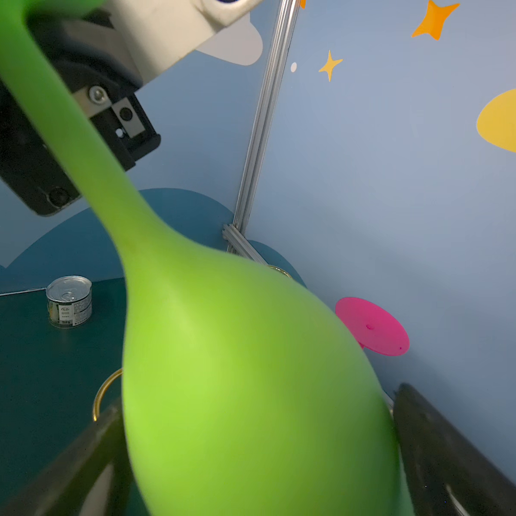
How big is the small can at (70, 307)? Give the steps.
Physical span ≈ 9.5 cm
Opposite edges: (67, 276), (73, 327)
Span in pixels = √((73 − 67)² + (327 − 276)²) = 51 px
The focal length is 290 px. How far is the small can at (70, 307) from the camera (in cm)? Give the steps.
Distance = focal length × physical span ÷ span in pixels = 290 × 9.5 ÷ 51 = 54.0 cm
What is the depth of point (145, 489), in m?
0.071
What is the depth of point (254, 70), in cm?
71.9
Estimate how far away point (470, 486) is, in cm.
6.2
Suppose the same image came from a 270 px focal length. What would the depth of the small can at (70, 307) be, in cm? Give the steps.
Distance = focal length × physical span ÷ span in pixels = 270 × 9.5 ÷ 51 = 50.3 cm
